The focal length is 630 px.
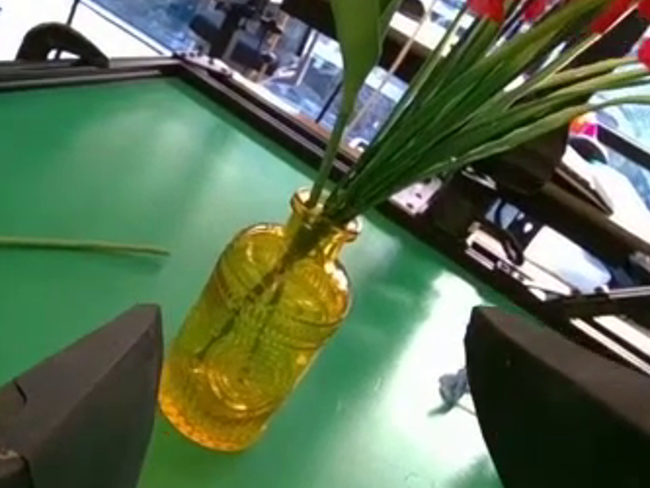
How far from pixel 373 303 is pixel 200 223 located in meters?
0.165

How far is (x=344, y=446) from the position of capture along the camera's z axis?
38.5 cm

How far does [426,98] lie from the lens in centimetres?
23.4

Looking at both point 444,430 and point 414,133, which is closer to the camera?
point 414,133

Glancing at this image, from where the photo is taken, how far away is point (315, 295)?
0.283 m

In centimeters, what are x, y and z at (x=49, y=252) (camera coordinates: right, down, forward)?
(-17.3, 0.6, 37.9)

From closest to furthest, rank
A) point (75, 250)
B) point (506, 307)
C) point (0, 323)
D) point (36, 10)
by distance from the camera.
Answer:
1. point (0, 323)
2. point (75, 250)
3. point (506, 307)
4. point (36, 10)

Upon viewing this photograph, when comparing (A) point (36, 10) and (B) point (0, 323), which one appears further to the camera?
(A) point (36, 10)

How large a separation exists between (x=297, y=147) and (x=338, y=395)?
392 millimetres

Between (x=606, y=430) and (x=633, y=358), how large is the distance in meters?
0.706

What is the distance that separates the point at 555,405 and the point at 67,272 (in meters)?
0.347

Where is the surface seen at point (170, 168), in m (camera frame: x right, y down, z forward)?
(-0.142, -0.069, 0.567)

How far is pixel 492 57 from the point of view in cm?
22.3

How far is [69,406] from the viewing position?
6.7cm

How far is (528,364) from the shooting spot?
0.090 metres

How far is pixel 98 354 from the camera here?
0.267ft

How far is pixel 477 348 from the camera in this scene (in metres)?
0.094

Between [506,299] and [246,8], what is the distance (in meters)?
1.671

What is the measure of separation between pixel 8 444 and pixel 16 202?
0.393 meters

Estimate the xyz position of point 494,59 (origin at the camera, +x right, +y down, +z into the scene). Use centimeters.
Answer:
(5.7, -6.3, 22.2)

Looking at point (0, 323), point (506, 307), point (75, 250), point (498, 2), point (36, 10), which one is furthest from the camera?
point (36, 10)

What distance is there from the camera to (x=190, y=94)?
29.78 inches

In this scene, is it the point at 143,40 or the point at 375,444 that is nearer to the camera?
the point at 375,444
